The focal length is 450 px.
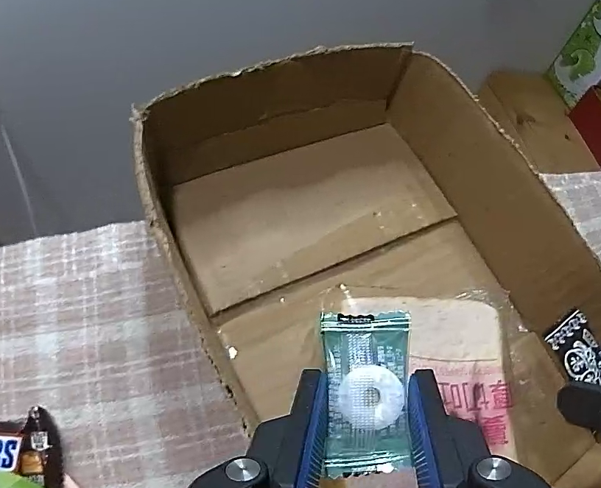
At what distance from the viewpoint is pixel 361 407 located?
0.400 ft

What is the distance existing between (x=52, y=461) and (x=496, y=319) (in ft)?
0.701

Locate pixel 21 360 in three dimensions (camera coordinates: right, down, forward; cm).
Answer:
(-14.1, 5.4, 19.0)

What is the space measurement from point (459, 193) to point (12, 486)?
10.94 inches

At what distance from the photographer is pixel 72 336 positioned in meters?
0.201

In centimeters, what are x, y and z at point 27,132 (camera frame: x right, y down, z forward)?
(-43.6, -17.7, 60.9)

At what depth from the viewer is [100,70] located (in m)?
0.563

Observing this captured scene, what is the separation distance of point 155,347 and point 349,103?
0.175 metres

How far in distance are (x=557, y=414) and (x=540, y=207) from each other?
0.113 m

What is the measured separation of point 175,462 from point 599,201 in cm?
33.4

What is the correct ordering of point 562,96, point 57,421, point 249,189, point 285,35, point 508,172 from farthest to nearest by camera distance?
1. point 562,96
2. point 285,35
3. point 249,189
4. point 508,172
5. point 57,421

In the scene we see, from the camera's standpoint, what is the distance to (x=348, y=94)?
25.6cm

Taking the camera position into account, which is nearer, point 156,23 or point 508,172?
point 508,172

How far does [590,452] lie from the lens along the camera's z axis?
7.53 inches

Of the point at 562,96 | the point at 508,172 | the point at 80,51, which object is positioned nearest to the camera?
the point at 508,172

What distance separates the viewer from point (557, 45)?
28.04 inches

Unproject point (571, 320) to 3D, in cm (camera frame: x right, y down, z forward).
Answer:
(10.6, 3.0, 15.5)

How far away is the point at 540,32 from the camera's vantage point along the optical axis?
0.676 m

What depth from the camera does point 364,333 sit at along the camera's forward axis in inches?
5.21

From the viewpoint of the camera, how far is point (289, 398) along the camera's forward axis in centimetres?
19.8

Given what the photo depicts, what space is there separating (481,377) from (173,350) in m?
0.141

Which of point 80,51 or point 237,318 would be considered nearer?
point 237,318

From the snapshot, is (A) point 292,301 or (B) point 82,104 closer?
(A) point 292,301
